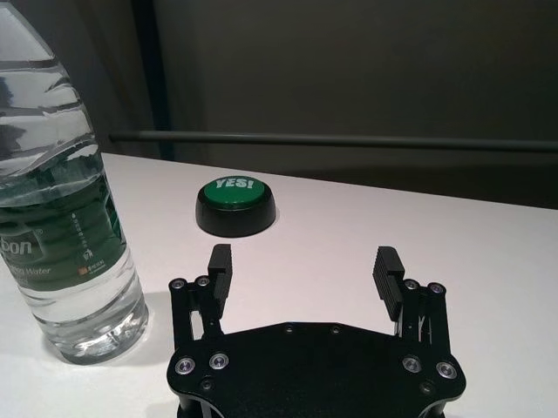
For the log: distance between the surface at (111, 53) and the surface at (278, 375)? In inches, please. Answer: 34.6
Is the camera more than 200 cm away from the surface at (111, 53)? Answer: no
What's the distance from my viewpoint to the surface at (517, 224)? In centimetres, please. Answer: 37.5
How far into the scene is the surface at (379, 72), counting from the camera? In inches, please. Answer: 32.0
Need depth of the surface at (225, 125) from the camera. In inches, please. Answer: 37.4
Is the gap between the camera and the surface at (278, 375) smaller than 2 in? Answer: no
